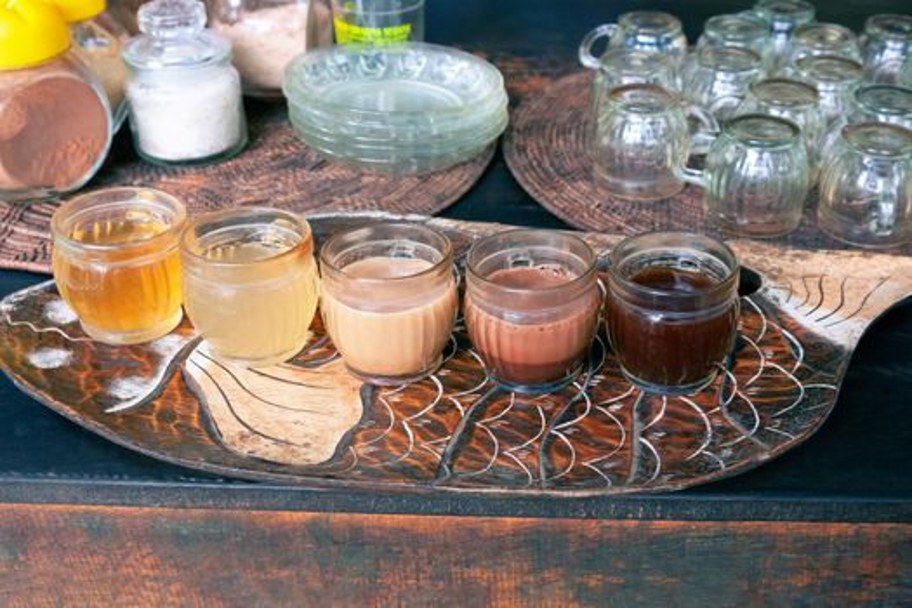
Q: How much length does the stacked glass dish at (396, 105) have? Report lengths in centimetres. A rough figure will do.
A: 13
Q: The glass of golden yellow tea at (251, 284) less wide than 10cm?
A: yes
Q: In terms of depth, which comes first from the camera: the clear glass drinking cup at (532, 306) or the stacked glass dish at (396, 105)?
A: clear glass drinking cup
